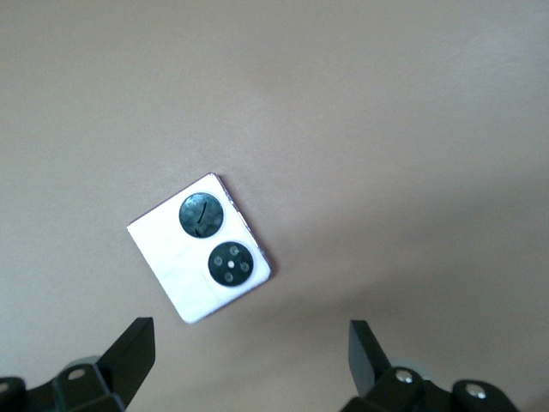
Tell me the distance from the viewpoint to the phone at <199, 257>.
approx. 0.232m
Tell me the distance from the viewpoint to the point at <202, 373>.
approx. 0.249m
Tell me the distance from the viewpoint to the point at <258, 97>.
approx. 0.247m
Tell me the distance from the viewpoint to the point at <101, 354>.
approx. 0.255m
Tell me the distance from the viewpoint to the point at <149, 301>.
approx. 0.253m
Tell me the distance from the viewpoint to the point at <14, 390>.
approx. 0.098m
